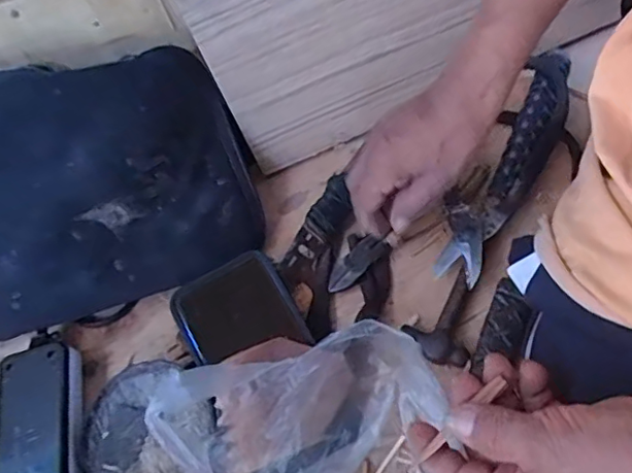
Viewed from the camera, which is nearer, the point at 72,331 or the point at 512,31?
the point at 512,31

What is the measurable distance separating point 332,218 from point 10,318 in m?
0.250

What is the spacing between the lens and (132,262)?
0.476 metres

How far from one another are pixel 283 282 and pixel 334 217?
67 mm

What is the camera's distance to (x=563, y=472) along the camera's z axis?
0.800ft

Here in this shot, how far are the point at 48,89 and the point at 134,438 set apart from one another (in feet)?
0.815

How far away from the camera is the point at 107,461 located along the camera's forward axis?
43.7 cm

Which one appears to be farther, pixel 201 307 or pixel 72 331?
pixel 72 331

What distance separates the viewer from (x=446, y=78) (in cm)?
37.1

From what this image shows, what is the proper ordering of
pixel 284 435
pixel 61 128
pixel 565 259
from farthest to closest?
pixel 61 128 → pixel 284 435 → pixel 565 259

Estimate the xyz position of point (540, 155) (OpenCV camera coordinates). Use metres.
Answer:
(0.185, -0.067, 0.457)

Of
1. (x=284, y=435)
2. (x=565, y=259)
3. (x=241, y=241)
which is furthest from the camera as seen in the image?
(x=241, y=241)

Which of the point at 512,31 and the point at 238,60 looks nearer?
the point at 512,31

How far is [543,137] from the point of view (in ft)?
1.526

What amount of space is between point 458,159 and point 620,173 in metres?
0.102

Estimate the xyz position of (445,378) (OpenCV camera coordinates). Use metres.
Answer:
(0.097, 0.105, 0.426)

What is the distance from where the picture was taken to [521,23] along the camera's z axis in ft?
1.127

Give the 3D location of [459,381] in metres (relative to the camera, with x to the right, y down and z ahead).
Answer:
(0.079, 0.079, 0.312)

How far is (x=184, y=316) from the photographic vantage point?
1.493 ft

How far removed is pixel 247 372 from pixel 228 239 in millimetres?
128

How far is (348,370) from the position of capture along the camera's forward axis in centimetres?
40.6

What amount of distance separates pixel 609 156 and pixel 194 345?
1.045ft

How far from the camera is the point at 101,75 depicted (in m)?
0.449
